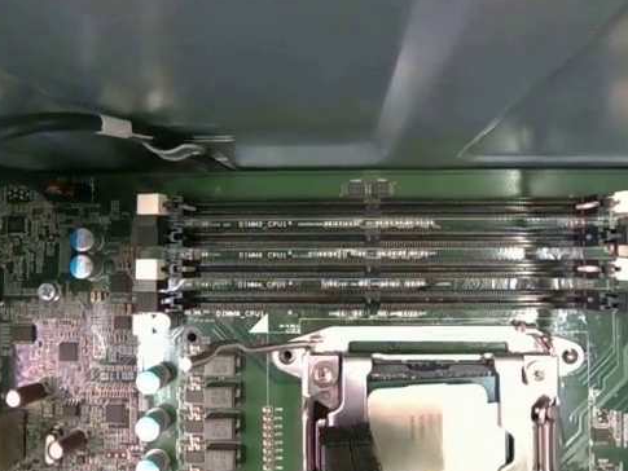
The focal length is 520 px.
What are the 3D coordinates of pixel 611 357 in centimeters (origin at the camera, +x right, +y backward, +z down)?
(9.9, -16.9, 4.1)

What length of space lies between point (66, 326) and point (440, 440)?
13.1 centimetres

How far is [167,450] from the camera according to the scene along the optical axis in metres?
0.17

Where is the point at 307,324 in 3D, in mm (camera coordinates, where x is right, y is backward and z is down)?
(-2, -172, 30)

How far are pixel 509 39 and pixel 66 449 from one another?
17.0cm

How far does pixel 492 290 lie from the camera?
0.556 feet

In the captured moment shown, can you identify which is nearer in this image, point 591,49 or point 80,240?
point 591,49

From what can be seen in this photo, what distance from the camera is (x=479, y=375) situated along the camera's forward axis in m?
0.16

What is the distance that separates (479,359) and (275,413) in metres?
0.07

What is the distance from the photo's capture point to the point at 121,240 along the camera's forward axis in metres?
0.18

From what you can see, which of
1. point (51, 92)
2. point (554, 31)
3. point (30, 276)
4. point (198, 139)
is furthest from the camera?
point (30, 276)

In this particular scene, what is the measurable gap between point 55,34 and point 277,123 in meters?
0.06

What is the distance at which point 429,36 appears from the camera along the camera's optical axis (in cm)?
8.3

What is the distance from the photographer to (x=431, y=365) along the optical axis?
0.541ft

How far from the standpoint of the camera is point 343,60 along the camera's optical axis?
9.4 cm

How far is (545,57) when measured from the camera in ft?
0.29

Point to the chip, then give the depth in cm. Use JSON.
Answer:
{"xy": [435, 428], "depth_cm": 16.3}

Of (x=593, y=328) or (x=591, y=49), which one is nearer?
(x=591, y=49)
